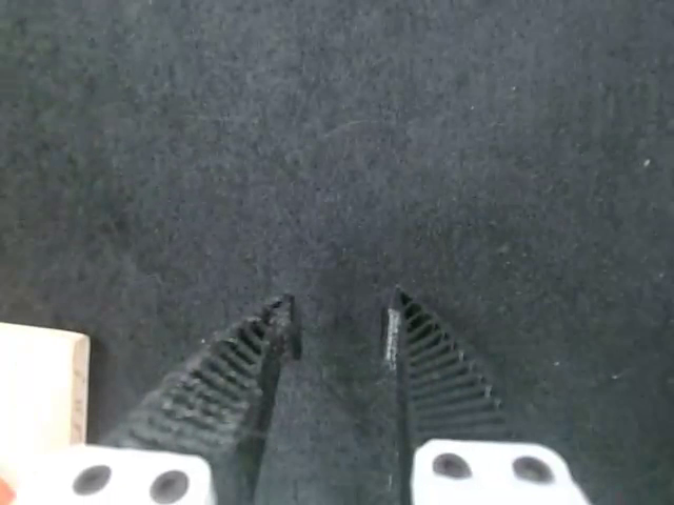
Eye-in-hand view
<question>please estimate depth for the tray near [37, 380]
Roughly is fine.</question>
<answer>142 millimeters</answer>
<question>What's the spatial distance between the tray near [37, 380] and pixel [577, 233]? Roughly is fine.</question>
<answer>161 millimeters</answer>
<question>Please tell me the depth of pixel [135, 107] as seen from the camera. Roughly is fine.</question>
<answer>135 millimeters</answer>
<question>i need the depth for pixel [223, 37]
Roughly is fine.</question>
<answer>132 millimeters</answer>
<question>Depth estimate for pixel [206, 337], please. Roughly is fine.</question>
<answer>141 millimeters</answer>
